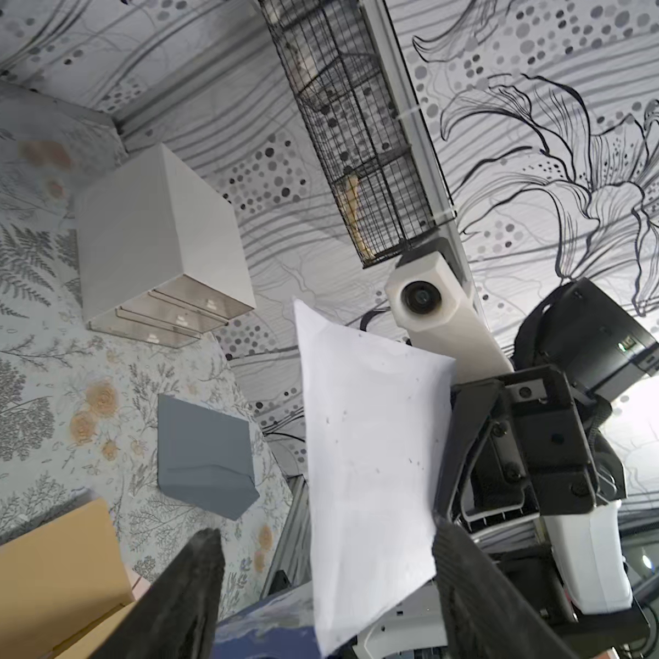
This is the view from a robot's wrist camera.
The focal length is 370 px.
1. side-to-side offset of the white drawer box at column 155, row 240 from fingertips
left 188 mm
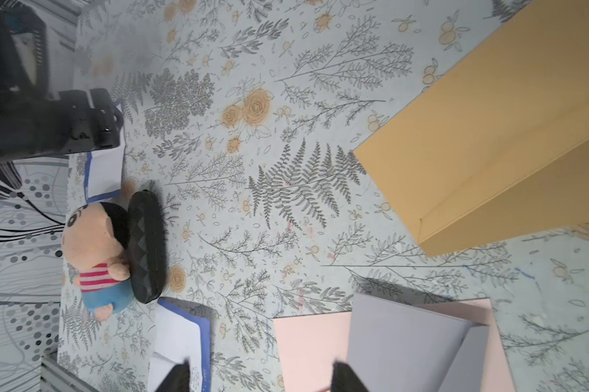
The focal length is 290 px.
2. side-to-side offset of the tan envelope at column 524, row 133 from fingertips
right 218 mm
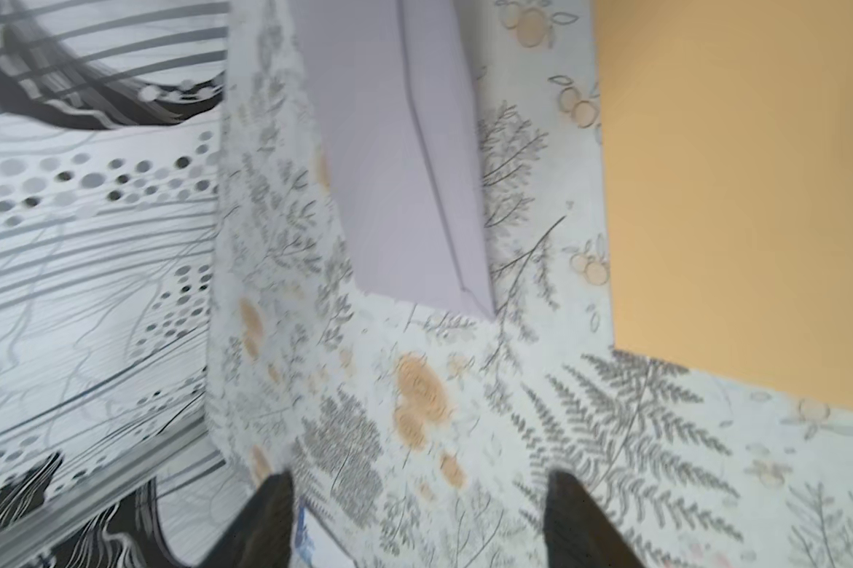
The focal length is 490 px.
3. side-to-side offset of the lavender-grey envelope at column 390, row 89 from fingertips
left 16 mm
